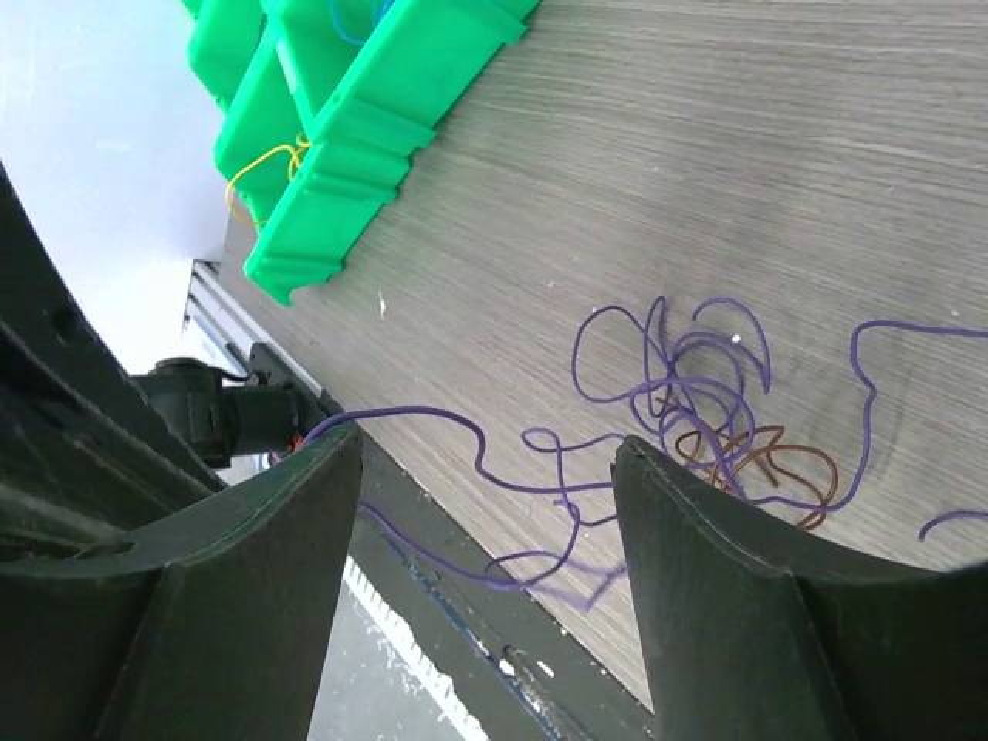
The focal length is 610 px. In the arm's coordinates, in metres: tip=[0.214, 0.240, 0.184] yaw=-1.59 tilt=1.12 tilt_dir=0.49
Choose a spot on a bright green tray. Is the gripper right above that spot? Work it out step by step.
Bright green tray: at (389, 119)
Where the gripper would land: (758, 418)
Gap right in the image: about -0.206 m
Gap up in the image: about 0.181 m
Image right, in the arm's axes = (cos(yaw), sin(yaw)) = (cos(-1.59), sin(-1.59)) = (-0.019, -1.000)
Image up, in the arm's axes = (-sin(yaw), cos(yaw)) = (1.000, -0.019)
Move = gap right * image right + gap up * image up = -0.206 * (-0.019, -1.000) + 0.181 * (1.000, -0.019) = (0.185, 0.203) m
Goal = tip + move = (0.214, 0.240) + (0.185, 0.203) = (0.399, 0.443) m
Distance to move = sqrt(0.185^2 + 0.203^2) = 0.275 m
Lined up (within 0.02 m)? 0.275 >= 0.02, so no
